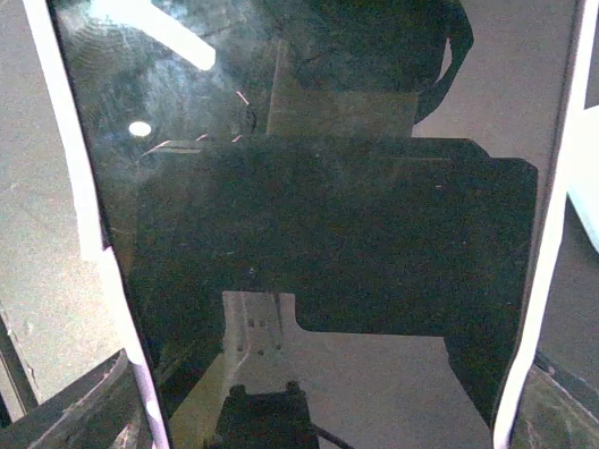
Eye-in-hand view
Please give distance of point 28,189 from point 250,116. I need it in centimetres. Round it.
26 centimetres
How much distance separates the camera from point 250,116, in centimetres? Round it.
7 centimetres
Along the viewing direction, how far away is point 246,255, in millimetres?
80 millimetres
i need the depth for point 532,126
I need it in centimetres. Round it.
7 centimetres
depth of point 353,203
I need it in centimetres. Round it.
8 centimetres
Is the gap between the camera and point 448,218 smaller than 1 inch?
no
